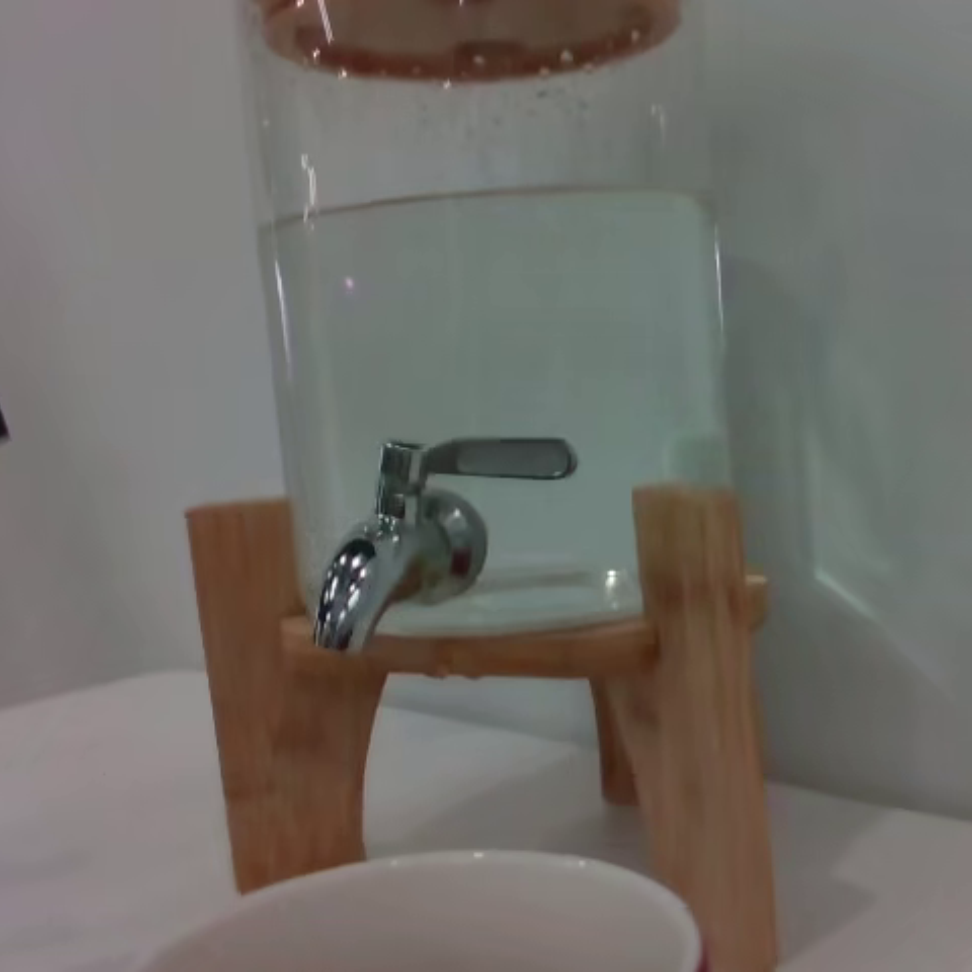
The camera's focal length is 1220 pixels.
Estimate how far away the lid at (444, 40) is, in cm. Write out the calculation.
Physical size ≈ 11.9 cm
Opposite edges: (268, 40), (663, 40)
Size in pixels = 663 − 268 = 395 px
Depth = focal length × physical size / size in pixels = 1220 × 11.9 / 395 = 36.8 cm
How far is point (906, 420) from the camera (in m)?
0.464
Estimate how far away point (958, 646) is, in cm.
46.5
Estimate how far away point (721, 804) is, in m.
0.354
